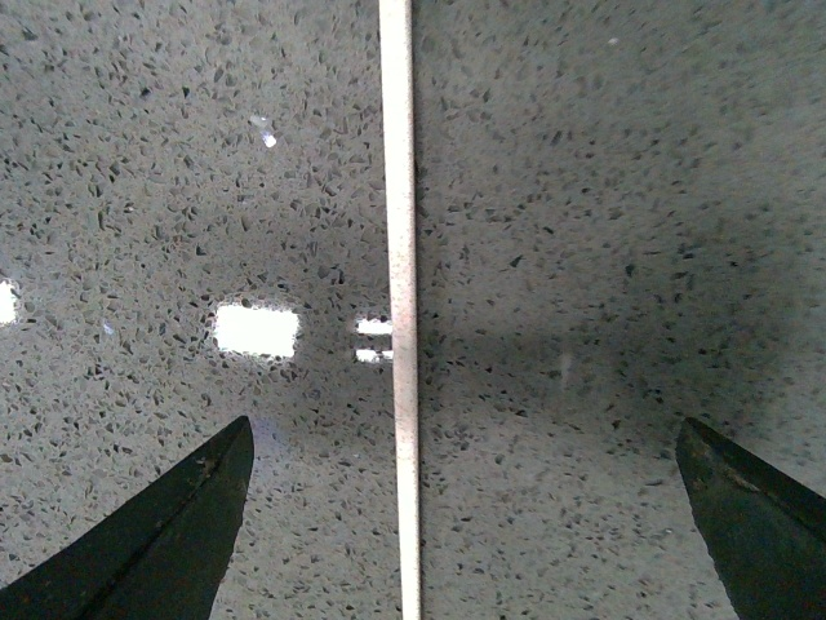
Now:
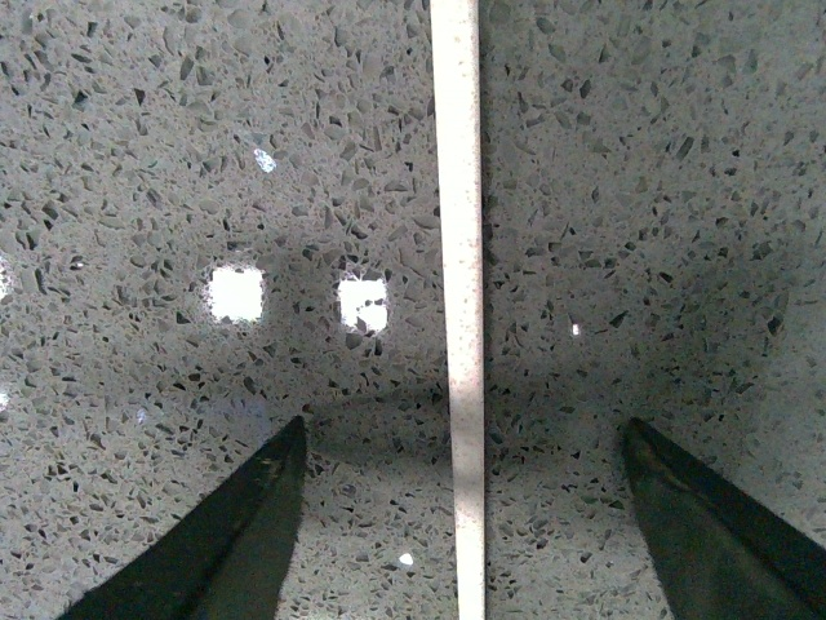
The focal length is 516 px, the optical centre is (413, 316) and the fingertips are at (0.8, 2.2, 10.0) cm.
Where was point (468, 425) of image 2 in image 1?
[404, 339]
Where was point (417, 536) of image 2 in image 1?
[367, 436]
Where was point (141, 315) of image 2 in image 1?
[171, 248]
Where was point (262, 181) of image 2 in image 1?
[265, 153]
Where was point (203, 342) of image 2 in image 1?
[214, 270]
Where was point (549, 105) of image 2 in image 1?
[462, 106]
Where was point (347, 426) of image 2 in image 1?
[317, 340]
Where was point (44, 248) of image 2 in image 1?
[107, 196]
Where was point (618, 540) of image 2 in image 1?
[524, 444]
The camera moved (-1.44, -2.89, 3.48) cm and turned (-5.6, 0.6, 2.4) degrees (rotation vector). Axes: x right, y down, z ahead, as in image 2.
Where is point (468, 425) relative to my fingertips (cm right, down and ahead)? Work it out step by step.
In image 1: (404, 339)
Lens distortion: small
With the camera's turn undone = (404, 339) rotated by (5.6, -0.6, -2.4) degrees = (399, 289)
Shift in y = 289 - 425 = -136 px
Pixels from centre = 289 - 316 = -27 px
Depth = (focal length · move down - pixels from centre · move ahead) / shift = (516 · (-2.89) - (-27) · 3.48) / (-136) = (-1491.24 - (-93.96)) / (-136) = -1397.28 / (-136) = 10.3 cm
Right of the camera = (x - centre x) · depth / focal length = (468 - 413) · 10.3 / 516 = 1.1 cm
Down from the camera = (y - centre y) · depth / focal length = (425 - 316) · 10.3 / 516 = 2.2 cm
From the fingertips = (right, down, depth) - fingertips = (1.1, 2.2, 10.3) - (0.8, 2.2, 10.0) = (0.3, 0.0, 0.3) cm
Would the fingertips close on that exact spot? yes
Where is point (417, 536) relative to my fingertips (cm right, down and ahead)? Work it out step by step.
In image 1: (367, 436)
Lens distortion: small
With the camera's turn undone = (367, 436) rotated by (5.6, -0.6, -2.4) degrees = (366, 386)
Shift in y = 386 - 536 = -150 px
Pixels from centre = 386 - 316 = 70 px
Depth = (focal length · move down - pixels from centre · move ahead) / shift = (516 · (-2.89) - 70 · 3.48) / (-150) = (-1491.24 - 243.6) / (-150) = -1734.84 / (-150) = 11.6 cm
Right of the camera = (x - centre x) · depth / focal length = (417 - 413) · 11.6 / 516 = 0.1 cm
Down from the camera = (y - centre y) · depth / focal length = (536 - 316) · 11.6 / 516 = 4.9 cm
From the fingertips = (right, down, depth) - fingertips = (0.1, 4.9, 11.6) - (0.8, 2.2, 10.0) = (-0.7, 2.7, 1.6) cm
Would the fingertips close on that exact spot? no
